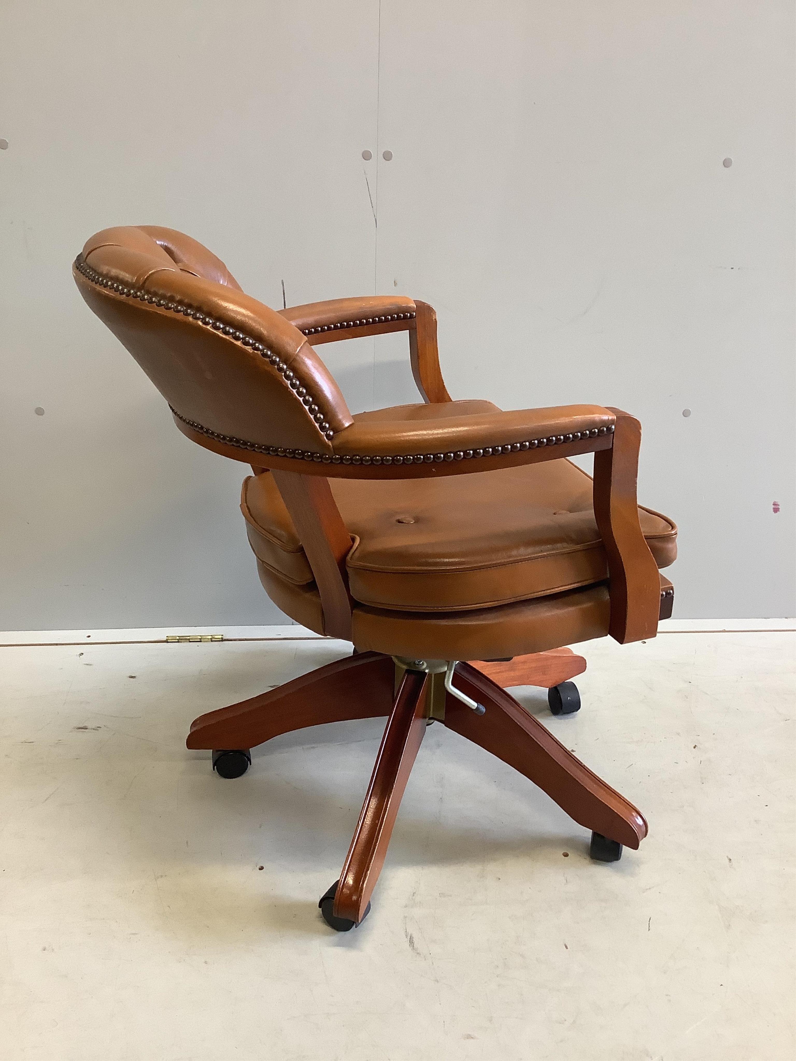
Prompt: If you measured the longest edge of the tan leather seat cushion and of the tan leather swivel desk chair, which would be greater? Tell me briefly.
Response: It'd be the tan leather swivel desk chair.

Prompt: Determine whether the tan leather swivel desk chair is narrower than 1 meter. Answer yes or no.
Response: yes

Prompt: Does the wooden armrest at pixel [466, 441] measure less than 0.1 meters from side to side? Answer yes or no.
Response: yes

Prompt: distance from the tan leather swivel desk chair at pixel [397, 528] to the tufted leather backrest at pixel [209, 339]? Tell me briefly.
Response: Straight line: 0.37 meters.

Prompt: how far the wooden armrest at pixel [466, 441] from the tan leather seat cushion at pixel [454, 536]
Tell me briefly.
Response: Estimated: 0.18 meters.

